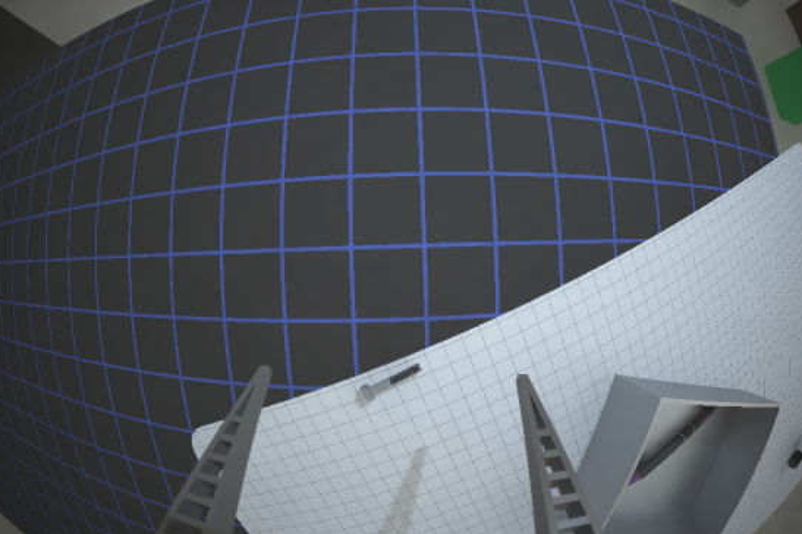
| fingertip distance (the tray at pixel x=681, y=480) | 10.5 in |
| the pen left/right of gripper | right |
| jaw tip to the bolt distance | 2.3 in |
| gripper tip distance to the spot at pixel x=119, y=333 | 7.9 in |
